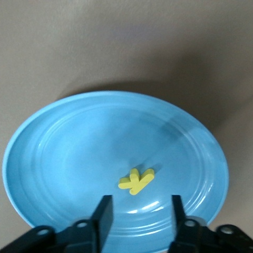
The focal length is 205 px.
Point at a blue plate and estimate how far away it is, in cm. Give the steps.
Location: (64, 158)
Endpoints: (14, 133), (220, 208)
Apparent size = sqrt((220 - 14)**2 + (208 - 133)**2) = 219 px
Physical size ~ 18.9 cm
Distance = focal length * physical size / apparent size = 205 * 18.9 / 219 = 17.7 cm
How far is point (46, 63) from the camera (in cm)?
15.4
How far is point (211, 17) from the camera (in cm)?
14.5
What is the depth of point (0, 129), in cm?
17.7
